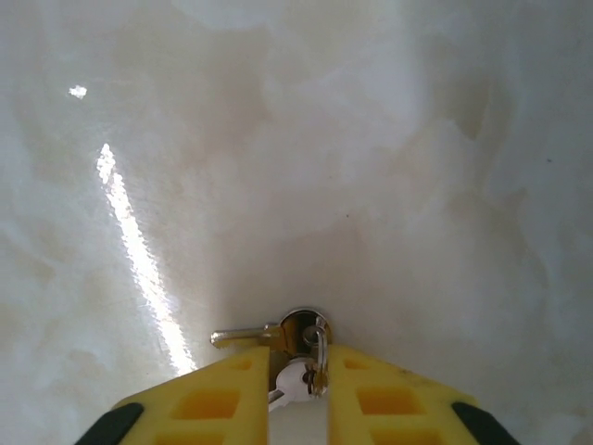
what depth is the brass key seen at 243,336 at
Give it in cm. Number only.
9.1
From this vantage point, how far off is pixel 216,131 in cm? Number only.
8.1
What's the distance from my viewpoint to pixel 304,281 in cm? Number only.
8.9
